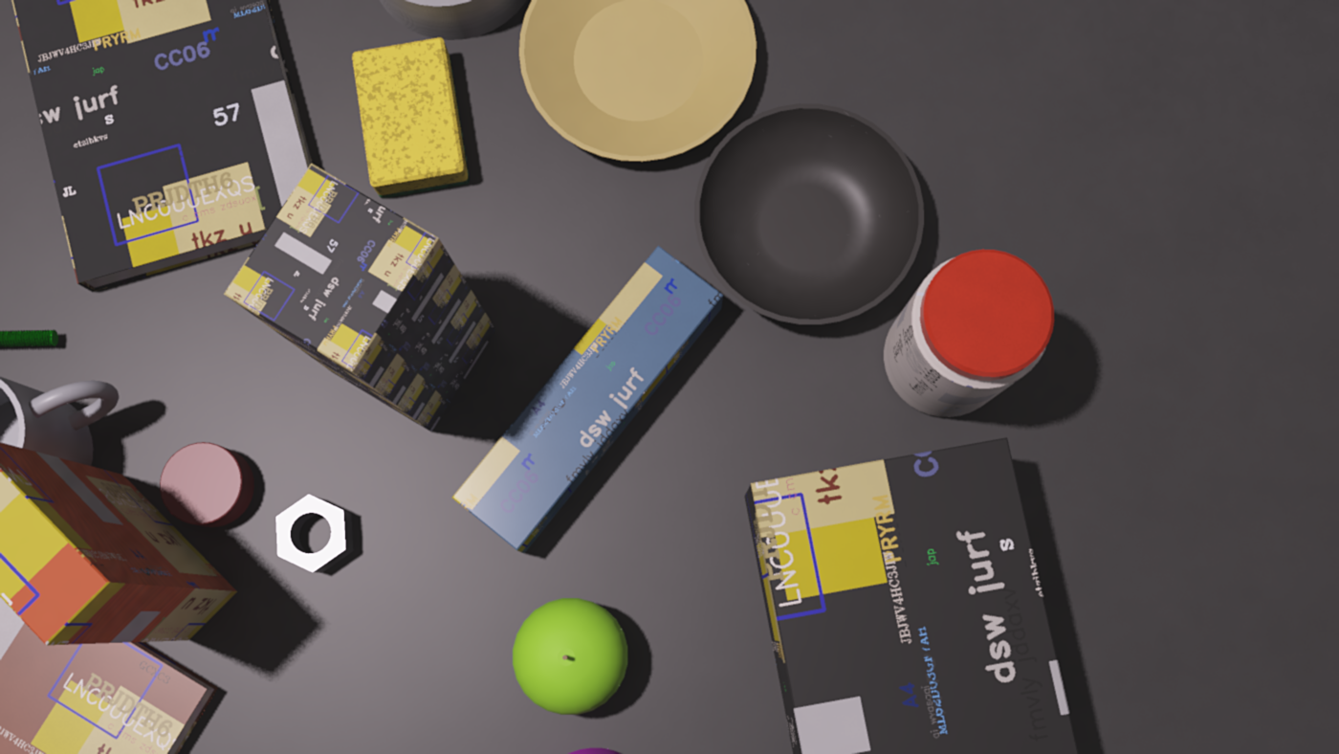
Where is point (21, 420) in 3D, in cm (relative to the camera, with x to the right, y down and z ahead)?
(-34.7, 2.3, 73.0)

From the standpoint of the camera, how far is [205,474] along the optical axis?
787 millimetres

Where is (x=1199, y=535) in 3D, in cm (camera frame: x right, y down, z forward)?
(31.1, 9.3, 80.1)

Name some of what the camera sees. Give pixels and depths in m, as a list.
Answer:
- jar (969, 333): 0.695 m
- plate (637, 71): 0.850 m

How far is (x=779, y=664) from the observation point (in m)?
0.765

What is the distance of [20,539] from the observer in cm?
62.3

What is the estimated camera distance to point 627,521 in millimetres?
805

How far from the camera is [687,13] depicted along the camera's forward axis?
2.807ft

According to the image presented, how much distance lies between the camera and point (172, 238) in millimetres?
815

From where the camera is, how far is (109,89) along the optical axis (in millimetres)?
832

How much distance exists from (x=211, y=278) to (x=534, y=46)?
243 mm

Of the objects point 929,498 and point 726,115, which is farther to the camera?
point 726,115

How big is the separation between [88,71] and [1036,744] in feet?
2.214

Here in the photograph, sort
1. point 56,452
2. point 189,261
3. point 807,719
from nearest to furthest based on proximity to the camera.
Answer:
point 807,719 → point 56,452 → point 189,261

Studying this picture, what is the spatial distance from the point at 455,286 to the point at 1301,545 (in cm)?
51.1

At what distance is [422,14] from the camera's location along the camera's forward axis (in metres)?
0.827

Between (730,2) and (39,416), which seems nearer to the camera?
(39,416)

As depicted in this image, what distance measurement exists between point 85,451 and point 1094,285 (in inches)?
24.04
